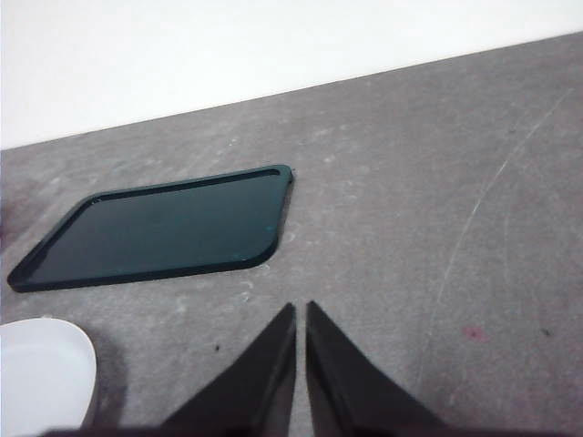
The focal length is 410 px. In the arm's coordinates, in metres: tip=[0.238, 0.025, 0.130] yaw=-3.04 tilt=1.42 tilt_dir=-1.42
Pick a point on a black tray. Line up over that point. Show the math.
Black tray: at (156, 227)
Spot straight below the gripper: below the picture
Offset right in the picture ≈ -0.175 m
Offset up in the picture ≈ 0.262 m
Picture right, in the arm's axes = (cos(yaw), sin(yaw)) = (cos(-3.04), sin(-3.04)) = (-0.995, -0.101)
Picture up, in the arm's axes = (-sin(yaw), cos(yaw)) = (0.101, -0.995)
Move = offset right × picture right + offset up × picture up = -0.175 × (-0.995, -0.101) + 0.262 × (0.101, -0.995) = (0.201, -0.243) m
Target = tip + move = (0.238, 0.025) + (0.201, -0.243) = (0.439, -0.218) m
Length of the move = √(0.201² + (-0.243)²) = 0.315 m
Lined up already (within 0.02 m)? 0.315 ≥ 0.02, so no
